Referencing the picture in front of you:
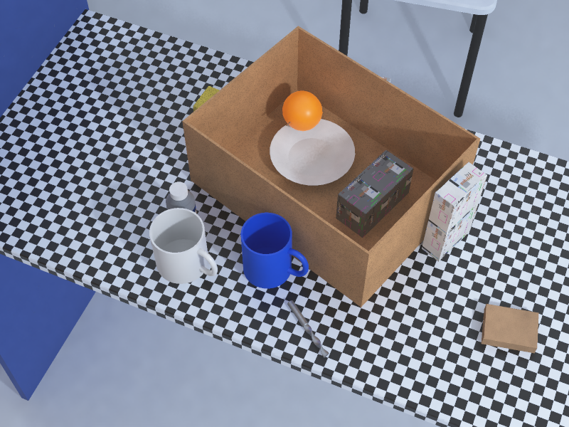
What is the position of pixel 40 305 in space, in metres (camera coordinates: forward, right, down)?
(2.178, -0.591, 0.223)

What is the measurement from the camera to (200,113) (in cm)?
153.8

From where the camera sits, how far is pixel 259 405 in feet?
7.502

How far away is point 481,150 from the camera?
1.696 m

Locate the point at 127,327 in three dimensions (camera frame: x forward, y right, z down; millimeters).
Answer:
(2409, -421, 306)

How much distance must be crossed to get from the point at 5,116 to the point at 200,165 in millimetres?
436

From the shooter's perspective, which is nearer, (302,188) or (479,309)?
(479,309)

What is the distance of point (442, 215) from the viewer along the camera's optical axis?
146.0cm

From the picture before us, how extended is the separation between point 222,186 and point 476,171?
43.8 cm

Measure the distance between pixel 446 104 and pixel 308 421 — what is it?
114.5cm

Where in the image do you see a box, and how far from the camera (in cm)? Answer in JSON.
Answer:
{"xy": [373, 193], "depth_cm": 154.4}

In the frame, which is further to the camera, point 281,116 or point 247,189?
point 281,116

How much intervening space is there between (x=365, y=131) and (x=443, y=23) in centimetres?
148.7

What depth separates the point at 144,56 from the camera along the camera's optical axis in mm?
1830

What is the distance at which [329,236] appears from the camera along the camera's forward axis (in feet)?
4.655

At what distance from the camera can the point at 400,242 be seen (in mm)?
1471

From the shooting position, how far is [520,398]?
141.8 centimetres

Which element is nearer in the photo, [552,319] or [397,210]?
[552,319]
